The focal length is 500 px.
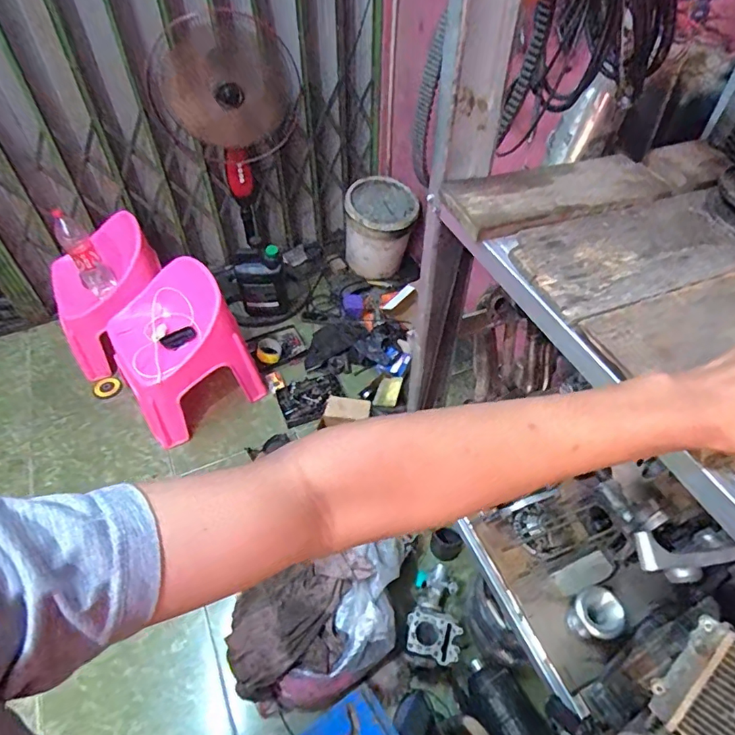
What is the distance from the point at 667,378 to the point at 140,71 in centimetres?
147.6

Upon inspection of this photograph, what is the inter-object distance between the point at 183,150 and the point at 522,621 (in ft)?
5.511

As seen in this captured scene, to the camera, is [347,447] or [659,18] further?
[659,18]

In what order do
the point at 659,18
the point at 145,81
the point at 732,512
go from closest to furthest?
the point at 732,512 < the point at 659,18 < the point at 145,81

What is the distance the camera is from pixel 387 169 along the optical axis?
84.13 inches

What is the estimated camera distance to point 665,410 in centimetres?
31.2

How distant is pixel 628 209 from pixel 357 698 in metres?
0.837

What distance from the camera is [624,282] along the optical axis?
541 millimetres

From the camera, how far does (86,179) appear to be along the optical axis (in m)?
1.720

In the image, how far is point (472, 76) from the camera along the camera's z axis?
1.922 ft

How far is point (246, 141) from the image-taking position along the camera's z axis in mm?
1713

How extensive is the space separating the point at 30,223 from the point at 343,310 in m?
1.144

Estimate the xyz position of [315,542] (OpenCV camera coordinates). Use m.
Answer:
(-0.032, 0.107, 0.308)

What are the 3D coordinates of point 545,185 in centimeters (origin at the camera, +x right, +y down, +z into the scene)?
(23.2, -23.7, 64.1)

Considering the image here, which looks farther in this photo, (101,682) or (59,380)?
(59,380)

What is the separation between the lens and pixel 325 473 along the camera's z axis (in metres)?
0.307

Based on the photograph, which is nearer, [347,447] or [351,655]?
[347,447]

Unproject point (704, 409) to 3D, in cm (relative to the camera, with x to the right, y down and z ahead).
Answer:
(21.1, 2.6, 30.5)

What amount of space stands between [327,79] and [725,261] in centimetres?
157.2

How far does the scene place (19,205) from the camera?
1.753 m

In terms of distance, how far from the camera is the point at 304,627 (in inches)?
43.24

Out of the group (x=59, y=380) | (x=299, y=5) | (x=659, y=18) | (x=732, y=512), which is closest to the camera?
(x=732, y=512)

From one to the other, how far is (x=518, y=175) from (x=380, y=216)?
129.4cm
